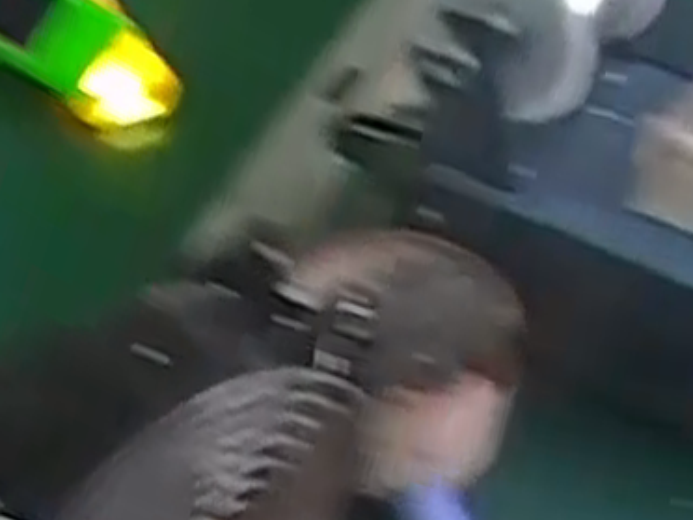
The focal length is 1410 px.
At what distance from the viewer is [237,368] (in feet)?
1.191

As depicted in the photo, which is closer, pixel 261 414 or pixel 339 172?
pixel 261 414

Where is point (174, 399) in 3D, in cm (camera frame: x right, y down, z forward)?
(-4.2, 3.5, 35.4)

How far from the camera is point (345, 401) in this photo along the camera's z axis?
0.381 meters

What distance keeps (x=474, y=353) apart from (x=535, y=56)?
102 millimetres

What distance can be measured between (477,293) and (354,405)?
0.105 meters

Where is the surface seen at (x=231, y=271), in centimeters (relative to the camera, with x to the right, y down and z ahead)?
(-3.1, 0.3, 38.7)

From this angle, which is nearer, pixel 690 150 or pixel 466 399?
pixel 466 399

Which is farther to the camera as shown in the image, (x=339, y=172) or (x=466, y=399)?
(x=339, y=172)

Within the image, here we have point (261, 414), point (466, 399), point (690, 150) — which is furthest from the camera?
point (690, 150)

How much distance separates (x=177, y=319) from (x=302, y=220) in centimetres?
20.9

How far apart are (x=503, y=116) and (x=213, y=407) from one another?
0.586ft

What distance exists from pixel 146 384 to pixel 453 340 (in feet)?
0.534

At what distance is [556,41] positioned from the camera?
0.463 m

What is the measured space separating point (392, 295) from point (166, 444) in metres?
0.155

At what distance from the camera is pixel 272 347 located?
1.200ft

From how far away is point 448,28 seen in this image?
0.463 m

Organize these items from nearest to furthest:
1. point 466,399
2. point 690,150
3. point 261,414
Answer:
1. point 261,414
2. point 466,399
3. point 690,150

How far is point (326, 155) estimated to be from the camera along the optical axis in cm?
53.9

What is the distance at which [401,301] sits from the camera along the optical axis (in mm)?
495

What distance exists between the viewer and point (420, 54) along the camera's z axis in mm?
476

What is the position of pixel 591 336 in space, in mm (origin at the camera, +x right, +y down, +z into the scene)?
(82, 25, 467)

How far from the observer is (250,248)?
38.7cm
